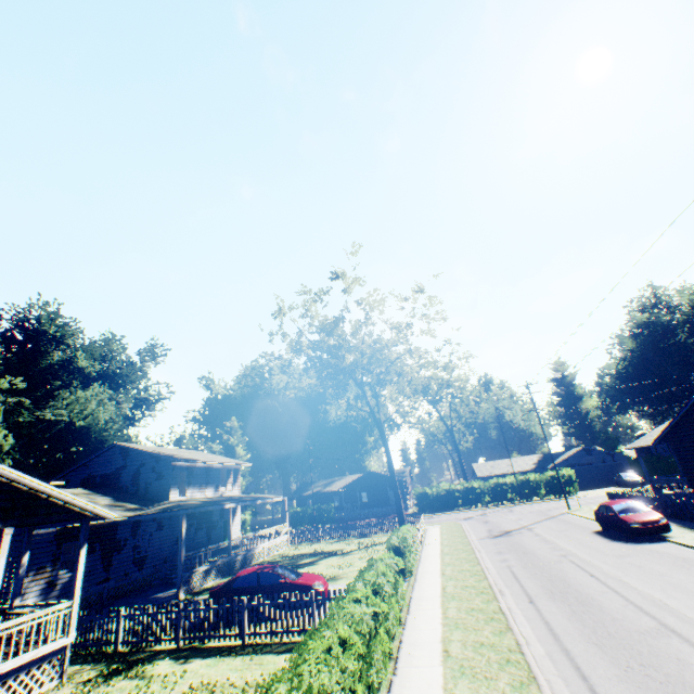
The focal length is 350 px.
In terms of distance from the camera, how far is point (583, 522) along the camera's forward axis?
973 inches

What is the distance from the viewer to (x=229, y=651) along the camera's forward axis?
11102mm

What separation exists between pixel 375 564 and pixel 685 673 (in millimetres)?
7578

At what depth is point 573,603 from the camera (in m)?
11.1

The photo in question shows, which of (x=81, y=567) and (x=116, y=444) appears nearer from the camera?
(x=81, y=567)

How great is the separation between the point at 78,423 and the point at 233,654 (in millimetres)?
32780

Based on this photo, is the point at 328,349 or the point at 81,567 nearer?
the point at 81,567

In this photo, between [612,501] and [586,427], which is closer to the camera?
[612,501]

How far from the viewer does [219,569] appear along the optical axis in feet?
73.8

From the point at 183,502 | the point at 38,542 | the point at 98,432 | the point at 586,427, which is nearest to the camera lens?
the point at 38,542

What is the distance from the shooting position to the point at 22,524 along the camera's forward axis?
34.1 feet

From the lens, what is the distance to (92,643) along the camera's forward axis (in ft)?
41.9

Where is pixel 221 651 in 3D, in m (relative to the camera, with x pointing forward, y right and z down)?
(11.20, -4.04, 9.81)

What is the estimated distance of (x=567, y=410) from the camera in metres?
71.8

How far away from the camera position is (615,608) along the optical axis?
33.8 feet

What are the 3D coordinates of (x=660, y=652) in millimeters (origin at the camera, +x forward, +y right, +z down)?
(7812, 7068, 6873)

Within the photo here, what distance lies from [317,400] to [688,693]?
73.5 m

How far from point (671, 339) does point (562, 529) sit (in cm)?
6061

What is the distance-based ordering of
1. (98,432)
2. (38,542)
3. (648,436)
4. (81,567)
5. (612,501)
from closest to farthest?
(81,567), (38,542), (612,501), (648,436), (98,432)

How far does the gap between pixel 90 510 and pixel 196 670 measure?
6144 mm

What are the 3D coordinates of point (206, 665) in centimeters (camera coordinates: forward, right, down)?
(1034, -418, 948)

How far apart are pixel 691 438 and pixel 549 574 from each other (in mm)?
16317

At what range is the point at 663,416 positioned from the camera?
6700 cm
